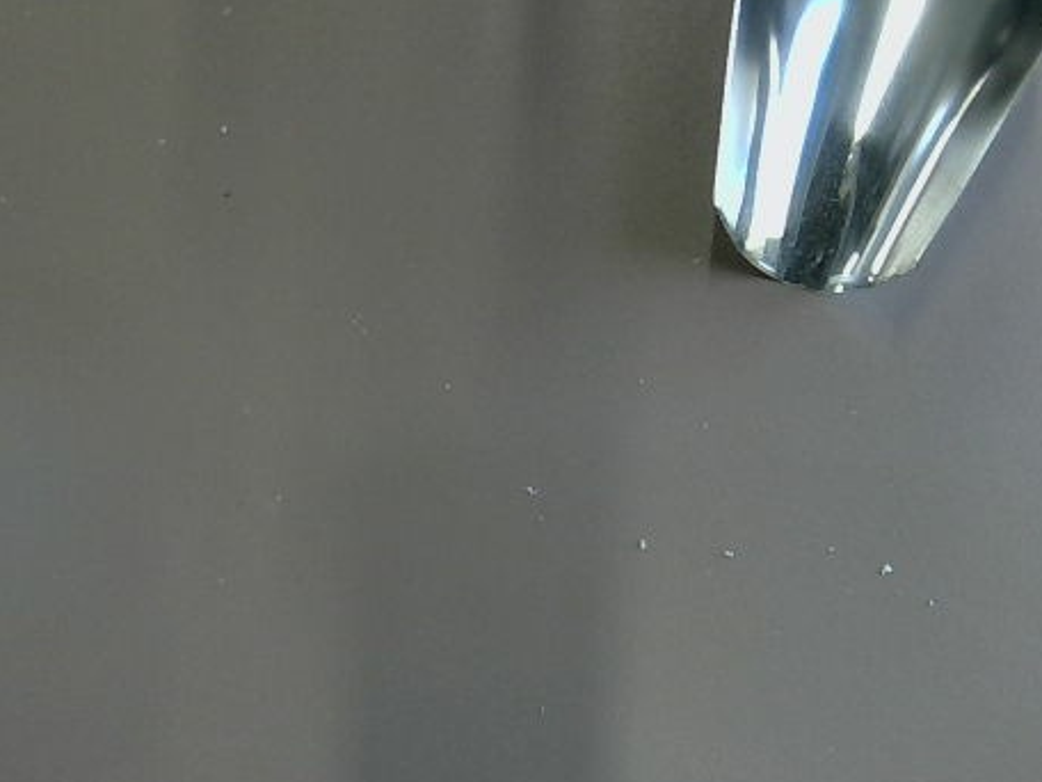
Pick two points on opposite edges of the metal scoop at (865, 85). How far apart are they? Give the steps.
Real size ≈ 8.8 cm
Opposite edges: (726, 68), (1014, 104)
Size in pixels = √((1014 - 726)² + (104 - 68)²) = 290 px
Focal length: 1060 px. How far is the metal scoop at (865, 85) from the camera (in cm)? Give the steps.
Distance from the camera = focal length × real size / size in pixels = 1060 × 8.8 / 290 = 32.2 cm
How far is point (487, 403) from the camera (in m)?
0.362
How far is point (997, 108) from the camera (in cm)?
32.3
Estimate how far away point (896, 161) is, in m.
0.329
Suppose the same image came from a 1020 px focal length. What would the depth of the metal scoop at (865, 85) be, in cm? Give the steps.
Distance from the camera = focal length × real size / size in pixels = 1020 × 8.8 / 290 = 31.0 cm
